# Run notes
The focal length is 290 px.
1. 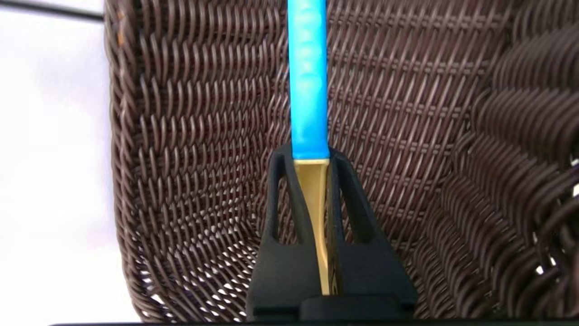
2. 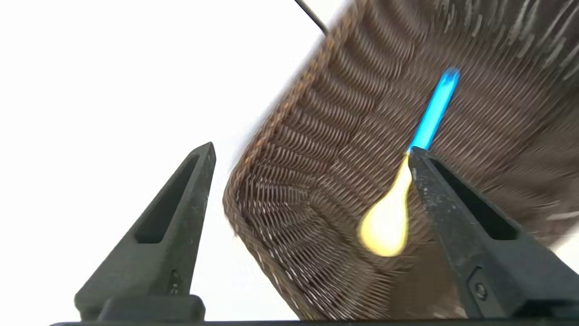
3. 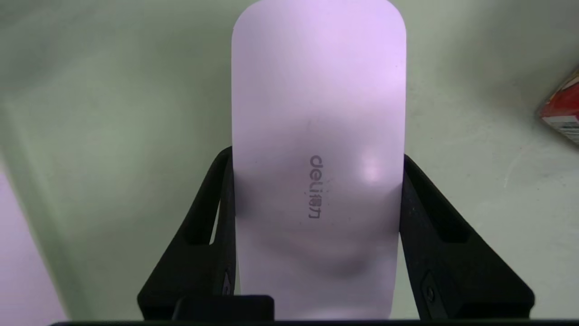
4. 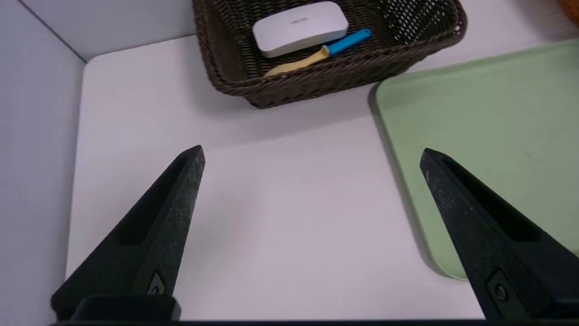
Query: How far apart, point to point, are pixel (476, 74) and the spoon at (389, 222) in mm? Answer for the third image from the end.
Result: 157
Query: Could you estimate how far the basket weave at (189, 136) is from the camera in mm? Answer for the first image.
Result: 182
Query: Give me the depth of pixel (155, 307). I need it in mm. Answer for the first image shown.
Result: 190
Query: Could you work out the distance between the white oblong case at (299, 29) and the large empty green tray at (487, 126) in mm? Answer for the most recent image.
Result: 285
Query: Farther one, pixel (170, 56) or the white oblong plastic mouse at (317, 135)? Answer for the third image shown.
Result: pixel (170, 56)
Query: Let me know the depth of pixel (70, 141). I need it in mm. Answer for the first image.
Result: 149
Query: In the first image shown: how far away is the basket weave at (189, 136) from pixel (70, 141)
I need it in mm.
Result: 61
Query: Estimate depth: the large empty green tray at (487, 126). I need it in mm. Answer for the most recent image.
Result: 378
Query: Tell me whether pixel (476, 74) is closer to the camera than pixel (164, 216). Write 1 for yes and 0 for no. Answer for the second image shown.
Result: 0
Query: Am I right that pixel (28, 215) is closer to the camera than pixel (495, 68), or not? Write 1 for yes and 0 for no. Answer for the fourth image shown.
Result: 1
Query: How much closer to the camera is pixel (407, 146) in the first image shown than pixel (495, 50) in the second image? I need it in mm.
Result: 83
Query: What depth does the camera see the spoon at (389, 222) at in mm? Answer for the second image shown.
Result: 288
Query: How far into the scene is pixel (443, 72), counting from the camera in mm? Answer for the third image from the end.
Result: 275
